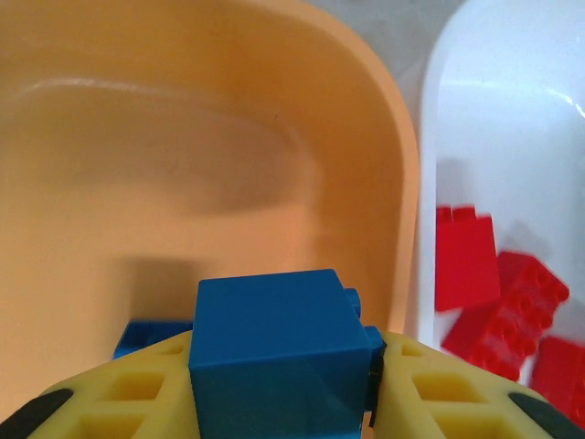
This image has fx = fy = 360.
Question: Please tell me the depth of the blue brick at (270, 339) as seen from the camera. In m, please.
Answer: around 0.072 m

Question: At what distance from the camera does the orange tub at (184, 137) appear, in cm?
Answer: around 15.2 cm

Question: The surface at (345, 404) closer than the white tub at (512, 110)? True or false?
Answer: true

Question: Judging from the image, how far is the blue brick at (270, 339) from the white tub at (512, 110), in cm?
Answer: around 18.7 cm

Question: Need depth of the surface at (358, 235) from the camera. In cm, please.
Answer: around 13.5 cm

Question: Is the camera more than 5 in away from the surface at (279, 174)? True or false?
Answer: true

